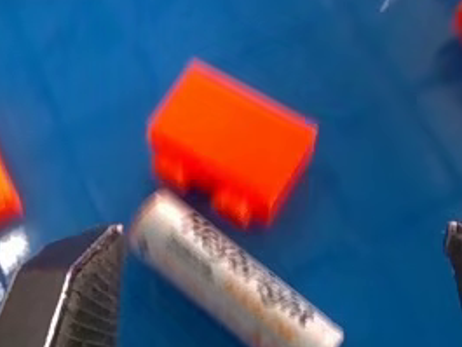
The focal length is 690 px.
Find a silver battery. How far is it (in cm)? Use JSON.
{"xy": [176, 241], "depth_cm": 13.5}
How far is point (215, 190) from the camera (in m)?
0.145
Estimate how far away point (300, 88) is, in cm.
16.3
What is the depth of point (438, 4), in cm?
17.2
